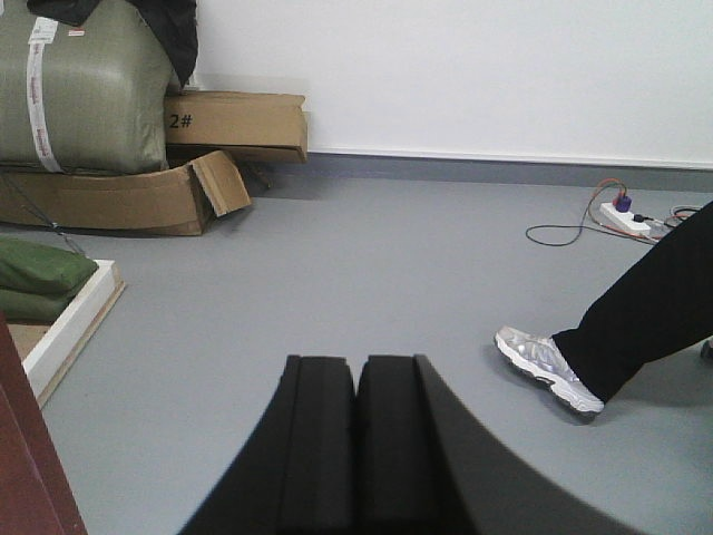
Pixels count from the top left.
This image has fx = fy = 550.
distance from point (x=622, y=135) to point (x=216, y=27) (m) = 1.64
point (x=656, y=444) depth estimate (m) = 1.22
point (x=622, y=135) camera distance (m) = 2.24
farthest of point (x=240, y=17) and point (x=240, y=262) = point (x=240, y=17)
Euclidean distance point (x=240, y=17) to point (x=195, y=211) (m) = 0.77
